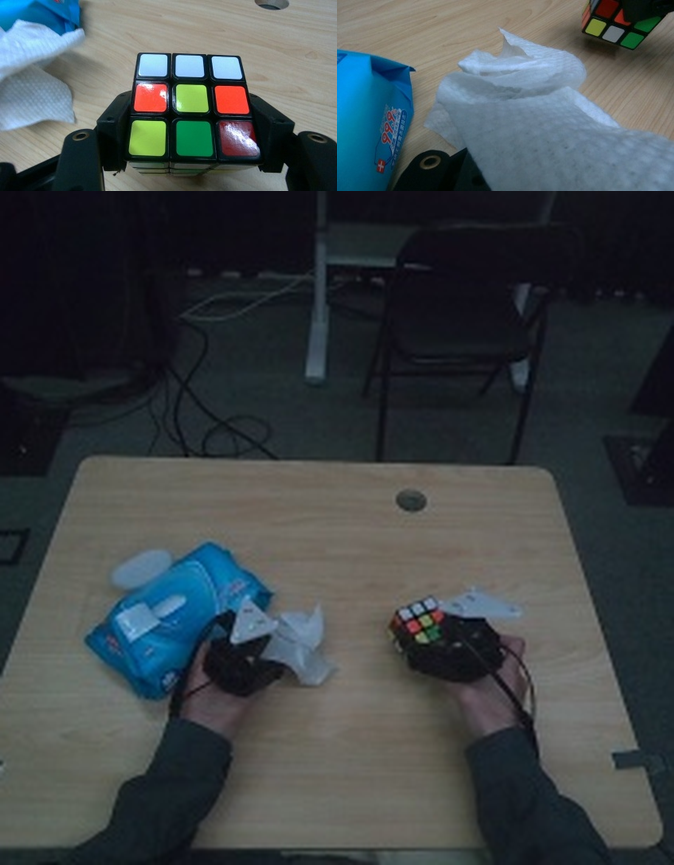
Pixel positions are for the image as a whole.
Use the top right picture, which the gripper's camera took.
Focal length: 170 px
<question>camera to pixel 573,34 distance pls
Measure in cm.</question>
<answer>22.4 cm</answer>
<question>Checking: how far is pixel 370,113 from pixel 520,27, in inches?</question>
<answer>7.4 in</answer>
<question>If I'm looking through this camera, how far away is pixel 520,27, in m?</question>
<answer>0.223 m</answer>
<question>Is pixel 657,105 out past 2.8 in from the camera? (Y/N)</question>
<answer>Y</answer>
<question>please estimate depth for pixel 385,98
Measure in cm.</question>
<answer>10.4 cm</answer>
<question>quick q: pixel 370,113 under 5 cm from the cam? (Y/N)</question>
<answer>N</answer>
